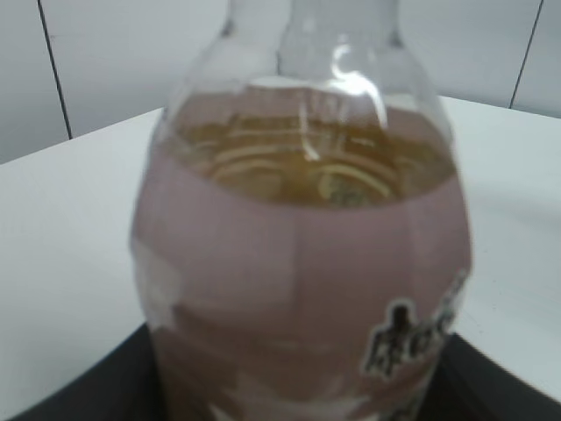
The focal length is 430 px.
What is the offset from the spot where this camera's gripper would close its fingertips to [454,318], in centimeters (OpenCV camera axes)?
(9.7, 3.5, 12.9)

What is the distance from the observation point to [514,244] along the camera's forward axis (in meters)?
0.311

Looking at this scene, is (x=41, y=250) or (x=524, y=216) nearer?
(x=41, y=250)

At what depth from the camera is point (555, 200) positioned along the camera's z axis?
36.3 cm

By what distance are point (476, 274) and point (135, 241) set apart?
0.227 metres

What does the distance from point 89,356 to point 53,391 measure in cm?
2.2

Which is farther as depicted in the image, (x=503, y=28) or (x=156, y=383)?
(x=503, y=28)

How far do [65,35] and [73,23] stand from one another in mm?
16

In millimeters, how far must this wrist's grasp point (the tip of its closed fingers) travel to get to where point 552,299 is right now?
220

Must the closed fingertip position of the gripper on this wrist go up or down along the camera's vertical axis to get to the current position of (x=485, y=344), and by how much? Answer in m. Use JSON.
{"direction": "down", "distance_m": 0.045}

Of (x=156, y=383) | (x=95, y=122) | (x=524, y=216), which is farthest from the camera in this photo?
(x=95, y=122)

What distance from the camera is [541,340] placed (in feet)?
0.780

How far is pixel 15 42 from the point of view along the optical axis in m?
0.419

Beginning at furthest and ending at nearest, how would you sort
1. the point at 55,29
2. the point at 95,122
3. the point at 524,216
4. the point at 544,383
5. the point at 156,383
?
the point at 95,122
the point at 55,29
the point at 524,216
the point at 544,383
the point at 156,383

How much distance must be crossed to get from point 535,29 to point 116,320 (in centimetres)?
54.7

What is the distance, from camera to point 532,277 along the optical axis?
0.922 ft

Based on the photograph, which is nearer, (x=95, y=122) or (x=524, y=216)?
(x=524, y=216)

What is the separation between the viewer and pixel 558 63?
514 millimetres

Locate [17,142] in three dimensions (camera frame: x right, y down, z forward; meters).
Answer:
(-0.274, -0.056, 0.454)

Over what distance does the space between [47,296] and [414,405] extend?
0.231 m

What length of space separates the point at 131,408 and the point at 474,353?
0.065 m

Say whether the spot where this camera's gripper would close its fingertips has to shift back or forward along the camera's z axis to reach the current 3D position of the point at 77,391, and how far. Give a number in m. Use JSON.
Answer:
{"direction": "back", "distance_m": 0.046}

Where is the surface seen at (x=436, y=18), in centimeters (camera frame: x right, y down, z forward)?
(20.7, -23.5, 57.6)

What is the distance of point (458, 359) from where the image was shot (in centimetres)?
8.3

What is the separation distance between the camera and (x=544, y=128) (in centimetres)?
49.6

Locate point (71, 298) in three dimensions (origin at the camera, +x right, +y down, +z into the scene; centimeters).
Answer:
(-12.3, 6.0, 25.5)

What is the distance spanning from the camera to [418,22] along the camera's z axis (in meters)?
0.592
